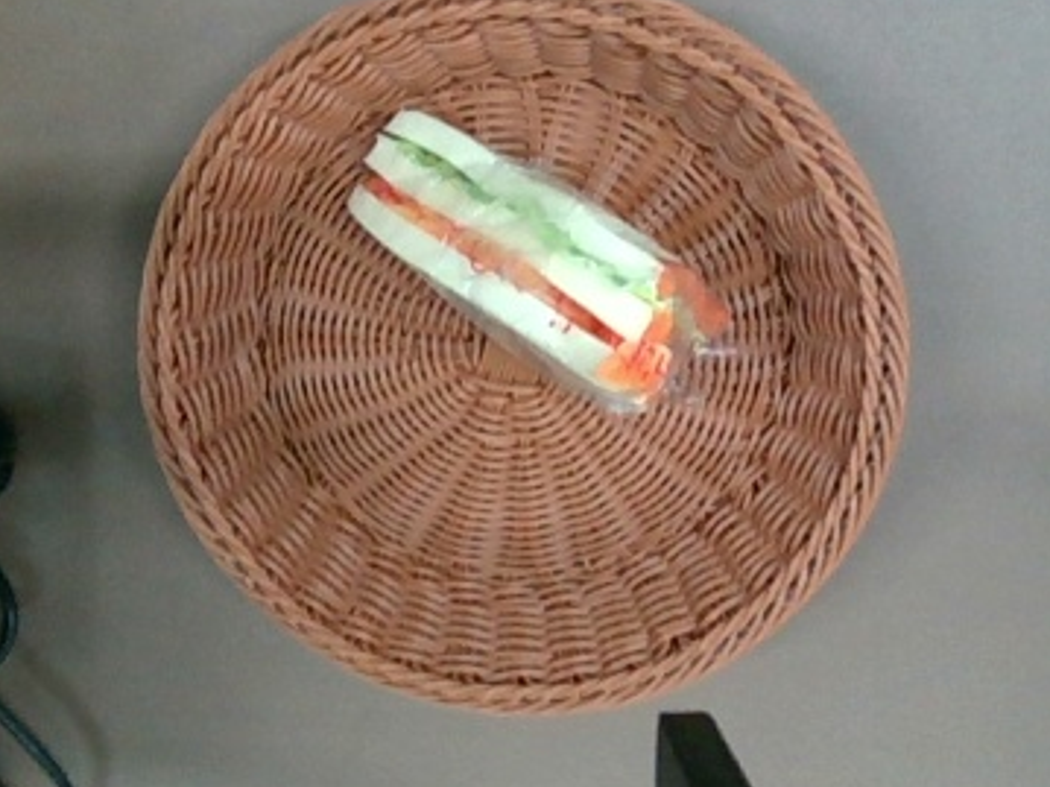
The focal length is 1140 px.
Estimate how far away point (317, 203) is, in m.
0.463
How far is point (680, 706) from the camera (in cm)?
52.4
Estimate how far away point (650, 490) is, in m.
0.481
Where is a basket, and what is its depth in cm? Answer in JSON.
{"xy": [498, 545], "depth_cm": 49.9}
